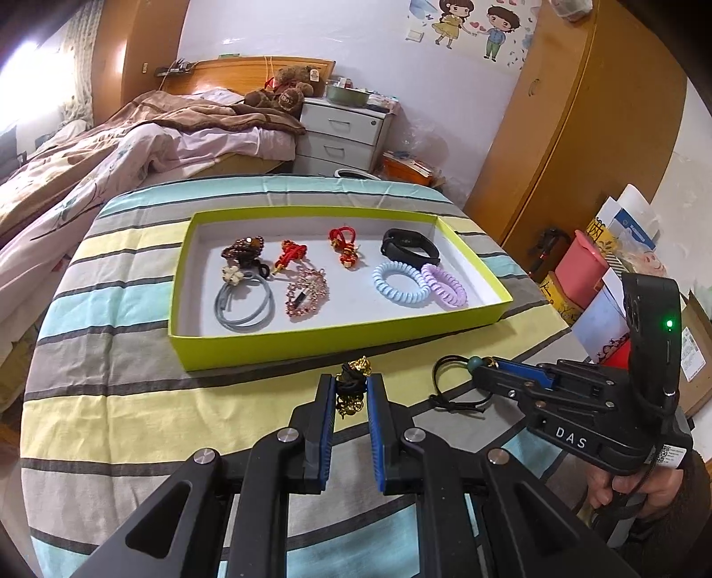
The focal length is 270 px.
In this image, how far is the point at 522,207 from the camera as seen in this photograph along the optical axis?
2.636 ft

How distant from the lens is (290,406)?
0.500 feet

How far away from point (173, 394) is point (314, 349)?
95mm

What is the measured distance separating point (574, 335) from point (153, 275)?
19.11 inches

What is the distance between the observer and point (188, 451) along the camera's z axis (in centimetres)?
11.5

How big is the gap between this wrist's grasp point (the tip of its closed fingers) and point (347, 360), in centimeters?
5.4

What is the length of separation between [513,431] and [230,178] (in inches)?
17.34

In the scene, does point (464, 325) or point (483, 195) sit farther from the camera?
point (483, 195)

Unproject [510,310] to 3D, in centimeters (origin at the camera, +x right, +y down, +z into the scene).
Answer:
(17.8, -0.1, 27.3)

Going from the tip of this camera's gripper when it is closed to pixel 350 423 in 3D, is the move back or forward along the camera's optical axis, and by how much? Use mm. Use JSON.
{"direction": "forward", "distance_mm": 24}

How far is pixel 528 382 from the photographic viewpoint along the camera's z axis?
14.0 cm

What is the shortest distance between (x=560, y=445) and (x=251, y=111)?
4.747 feet

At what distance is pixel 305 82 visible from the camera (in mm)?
1062

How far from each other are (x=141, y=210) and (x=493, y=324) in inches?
16.90

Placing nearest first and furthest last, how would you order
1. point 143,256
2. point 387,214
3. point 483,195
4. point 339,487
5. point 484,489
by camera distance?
1. point 484,489
2. point 339,487
3. point 143,256
4. point 387,214
5. point 483,195

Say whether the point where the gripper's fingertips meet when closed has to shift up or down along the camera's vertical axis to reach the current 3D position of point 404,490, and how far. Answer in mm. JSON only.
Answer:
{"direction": "down", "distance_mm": 17}

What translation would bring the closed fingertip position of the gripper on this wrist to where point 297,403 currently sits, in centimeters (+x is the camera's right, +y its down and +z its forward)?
(-3.3, 2.0, 2.4)

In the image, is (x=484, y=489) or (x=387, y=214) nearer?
(x=484, y=489)

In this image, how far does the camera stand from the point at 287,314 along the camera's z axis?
194 millimetres

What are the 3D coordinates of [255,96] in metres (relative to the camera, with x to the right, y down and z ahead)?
(-0.481, -1.061, 0.977)

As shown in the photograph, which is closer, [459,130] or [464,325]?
[464,325]

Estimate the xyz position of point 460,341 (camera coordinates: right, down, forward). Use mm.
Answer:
(93, 26, 223)

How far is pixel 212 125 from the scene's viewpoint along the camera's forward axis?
28.34 inches

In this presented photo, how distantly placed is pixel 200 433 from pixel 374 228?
0.259m

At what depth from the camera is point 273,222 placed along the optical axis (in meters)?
0.250

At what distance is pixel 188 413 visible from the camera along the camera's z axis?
0.129 metres

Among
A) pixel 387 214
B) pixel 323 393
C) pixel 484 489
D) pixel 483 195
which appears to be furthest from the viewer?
pixel 483 195
